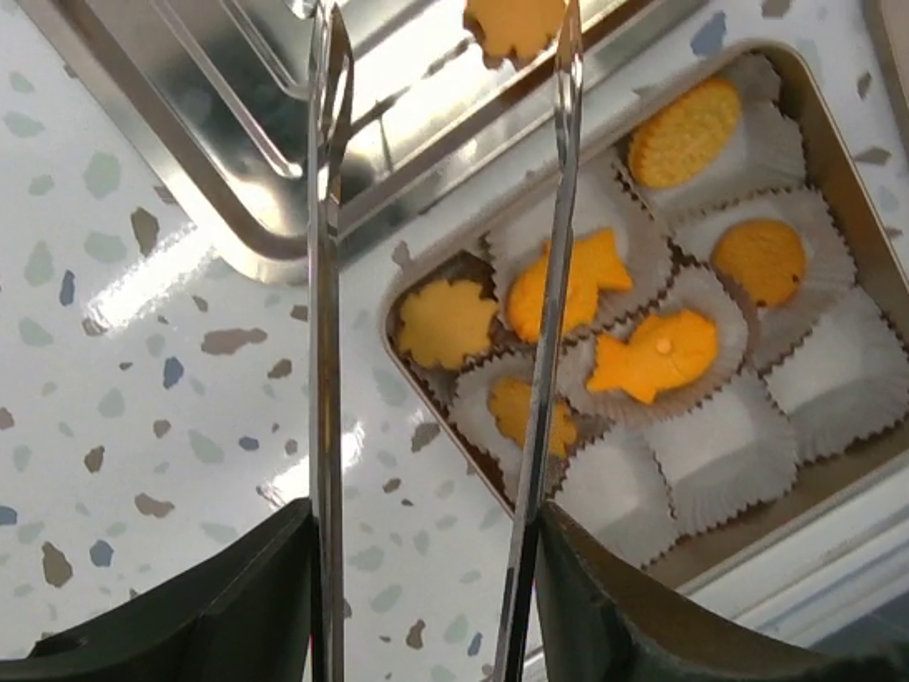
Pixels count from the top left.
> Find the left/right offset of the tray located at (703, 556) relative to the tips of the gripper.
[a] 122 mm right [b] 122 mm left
[a]
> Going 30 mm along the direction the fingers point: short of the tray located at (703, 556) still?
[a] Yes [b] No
[a]
